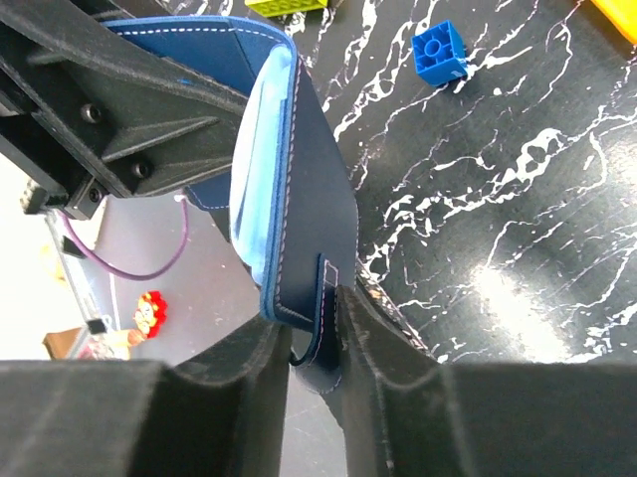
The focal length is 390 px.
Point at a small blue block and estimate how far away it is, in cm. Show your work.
Location: (439, 49)
Edge pixels: (429, 29), (448, 81)
Size in the image = √((448 − 429)² + (81 − 29)²) = 55 px
Actual size ≈ 4.6 cm
Distance = focal length × actual size / size in the image = 390 × 4.6 / 55 = 32.6 cm
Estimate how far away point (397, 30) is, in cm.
37.4
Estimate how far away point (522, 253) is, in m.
0.31
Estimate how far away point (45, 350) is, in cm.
206.3
